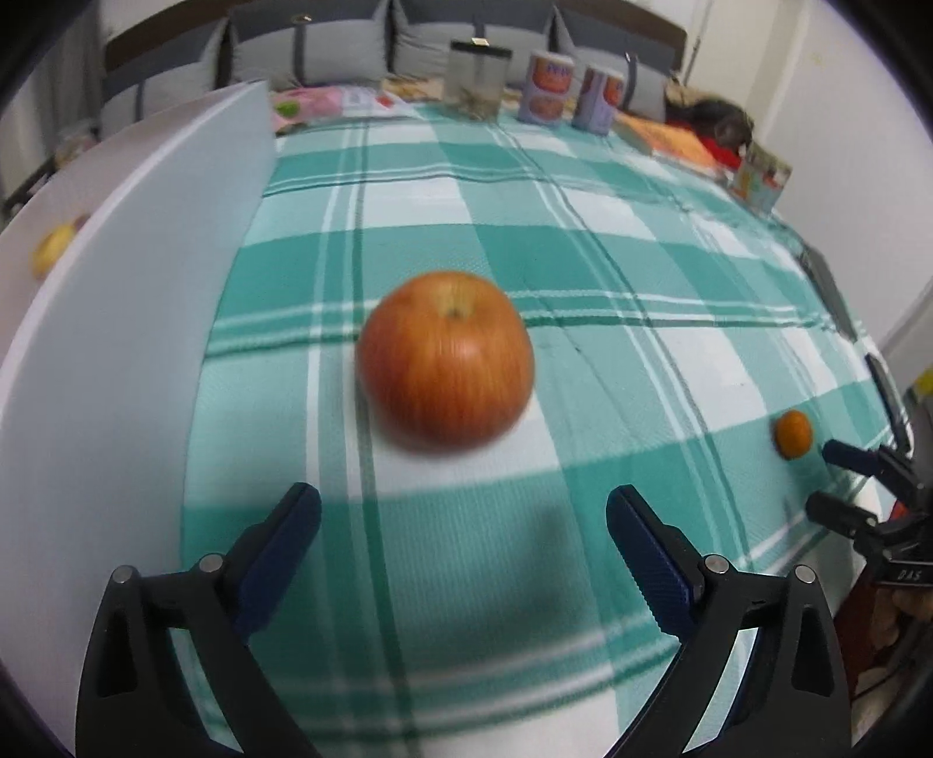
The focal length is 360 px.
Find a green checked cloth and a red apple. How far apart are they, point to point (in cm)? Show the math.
Green checked cloth: at (583, 245), depth: about 24.0 cm
Red apple: at (446, 356), depth: about 10.7 cm
Difference in the image plane: about 13.3 cm
Depth difference = 24.0 - 10.7 = 13.3 cm
Distance = sqrt(difference in the image plane^2 + depth difference^2) = sqrt(13.3^2 + 13.3^2) = 18.8 cm
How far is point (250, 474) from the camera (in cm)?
12.9
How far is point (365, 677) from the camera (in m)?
0.094
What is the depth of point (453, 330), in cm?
11.0
